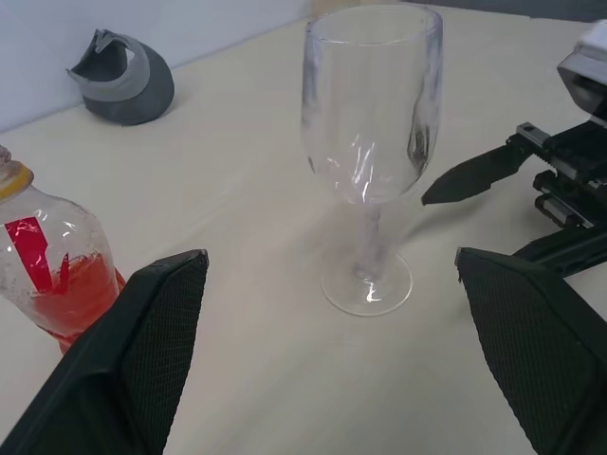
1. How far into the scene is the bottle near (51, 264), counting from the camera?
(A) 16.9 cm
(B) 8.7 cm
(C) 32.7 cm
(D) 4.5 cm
(A) 16.9 cm
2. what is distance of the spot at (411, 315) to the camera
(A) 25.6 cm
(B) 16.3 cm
(A) 25.6 cm
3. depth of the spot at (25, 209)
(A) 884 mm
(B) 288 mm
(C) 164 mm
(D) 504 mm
(C) 164 mm
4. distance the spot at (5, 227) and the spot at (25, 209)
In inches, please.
0.4 in
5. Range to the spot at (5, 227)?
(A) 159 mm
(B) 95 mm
(A) 159 mm
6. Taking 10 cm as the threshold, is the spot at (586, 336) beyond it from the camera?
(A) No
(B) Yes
(A) No
